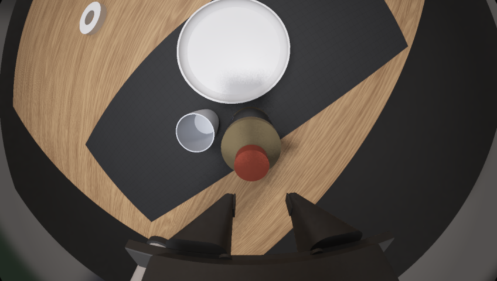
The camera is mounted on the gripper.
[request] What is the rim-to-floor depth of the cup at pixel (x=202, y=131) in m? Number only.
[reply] 0.062
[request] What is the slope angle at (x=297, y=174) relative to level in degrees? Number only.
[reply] 0
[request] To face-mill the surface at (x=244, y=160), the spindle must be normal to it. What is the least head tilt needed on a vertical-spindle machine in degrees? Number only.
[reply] 0
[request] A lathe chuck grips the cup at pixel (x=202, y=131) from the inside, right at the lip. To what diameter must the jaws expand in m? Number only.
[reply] 0.047
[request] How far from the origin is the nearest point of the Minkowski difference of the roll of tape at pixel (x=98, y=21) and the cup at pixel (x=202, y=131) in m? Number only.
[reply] 0.277
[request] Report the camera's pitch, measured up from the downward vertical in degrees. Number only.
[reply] 19
